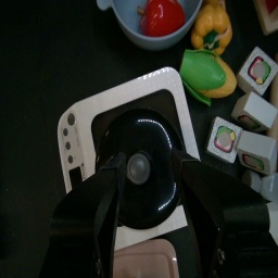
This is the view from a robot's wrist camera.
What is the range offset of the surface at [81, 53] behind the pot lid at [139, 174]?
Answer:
~3.1 in.
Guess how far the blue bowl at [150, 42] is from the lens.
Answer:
~8.4 in.
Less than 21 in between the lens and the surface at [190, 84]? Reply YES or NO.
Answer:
YES.
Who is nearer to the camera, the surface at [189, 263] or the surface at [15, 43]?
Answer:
The surface at [189, 263].
